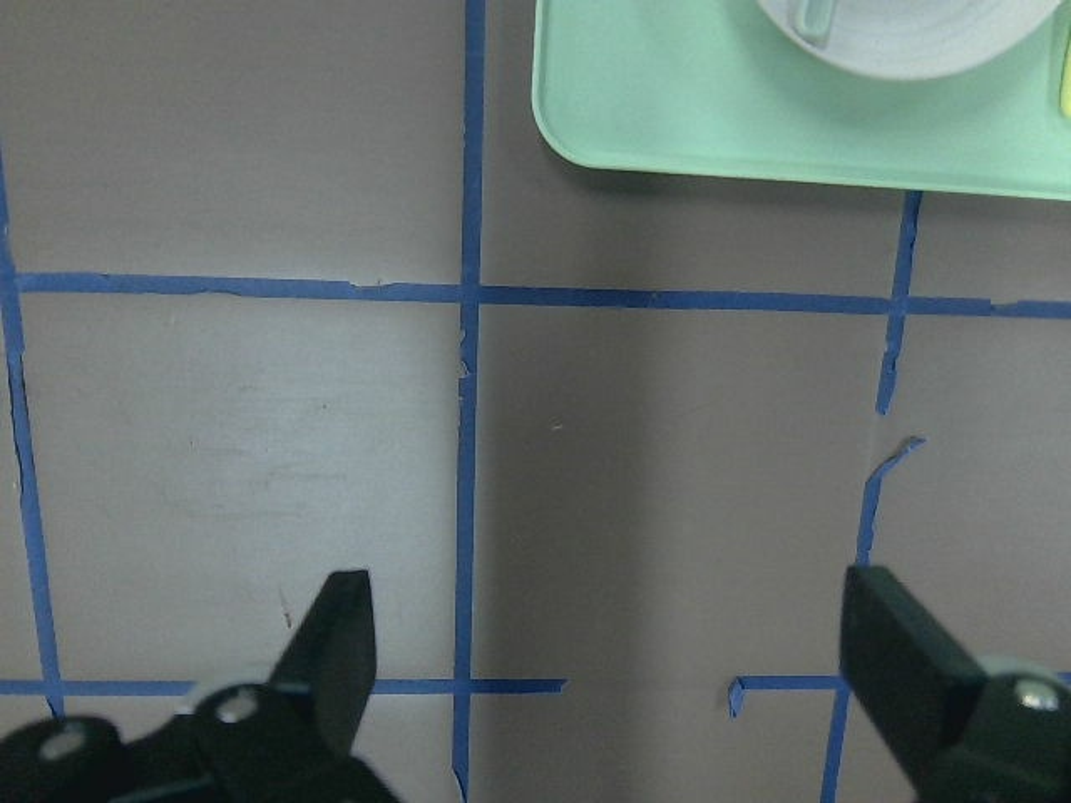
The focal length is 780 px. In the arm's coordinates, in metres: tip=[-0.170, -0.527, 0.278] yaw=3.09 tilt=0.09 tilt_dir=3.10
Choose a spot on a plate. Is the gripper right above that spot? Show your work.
Plate: at (897, 40)
Spot straight below the gripper: (537, 368)
Error right in the picture ≈ 0.185 m
Error up in the picture ≈ 0.164 m
Picture right, in the arm's axes = (cos(yaw), sin(yaw)) = (cos(3.09), sin(3.09)) = (-0.999, 0.052)
Picture up, in the arm's axes = (-sin(yaw), cos(yaw)) = (-0.052, -0.999)
Move = error right × picture right + error up × picture up = 0.185 × (-0.999, 0.052) + 0.164 × (-0.052, -0.999) = (-0.193, -0.154) m
New position = tip + move = (-0.170, -0.527) + (-0.193, -0.154) = (-0.363, -0.681) m
Length of the move = √((-0.193)² + (-0.154)²) = 0.247 m
Lined up (within 0.02 m)? 0.247 ≥ 0.02, so no
